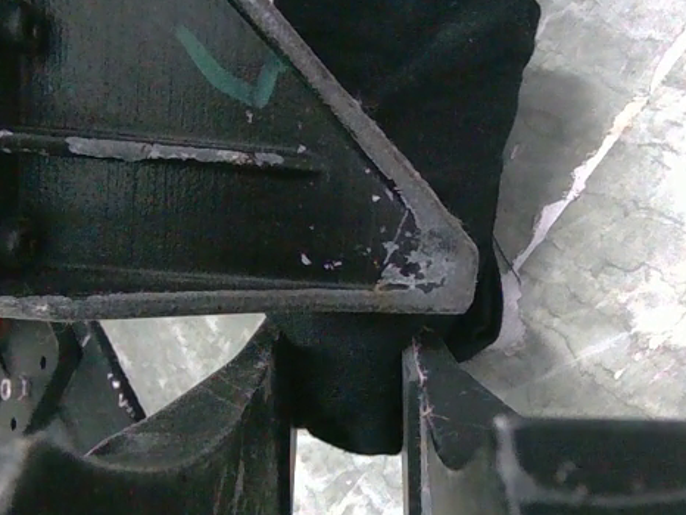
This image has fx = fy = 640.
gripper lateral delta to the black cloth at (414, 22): 1 centimeter right
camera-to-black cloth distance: 13 centimeters
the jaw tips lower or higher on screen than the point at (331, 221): lower
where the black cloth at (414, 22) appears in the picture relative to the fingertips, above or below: above
